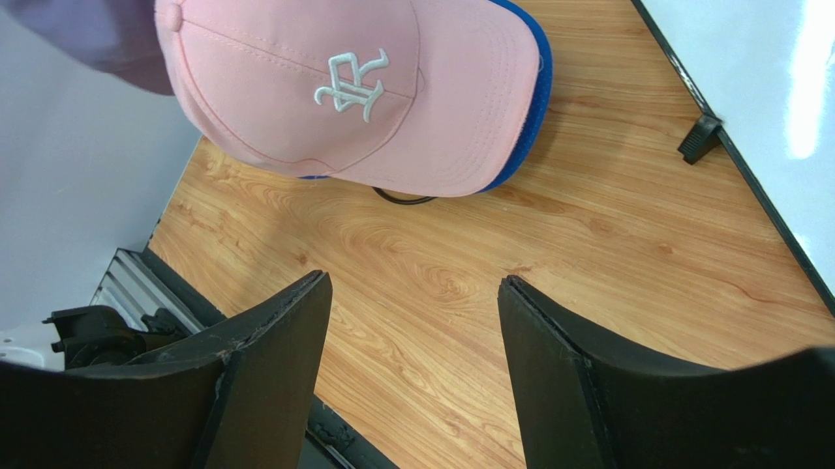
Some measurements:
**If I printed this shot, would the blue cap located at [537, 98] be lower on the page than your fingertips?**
no

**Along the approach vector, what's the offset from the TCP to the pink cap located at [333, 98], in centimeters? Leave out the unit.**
14.4

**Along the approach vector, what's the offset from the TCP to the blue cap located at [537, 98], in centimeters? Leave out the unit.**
17.8

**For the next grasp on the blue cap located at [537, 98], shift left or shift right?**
right

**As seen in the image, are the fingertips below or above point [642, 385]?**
above

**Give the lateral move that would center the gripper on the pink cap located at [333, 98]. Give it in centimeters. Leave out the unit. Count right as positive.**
-4.8

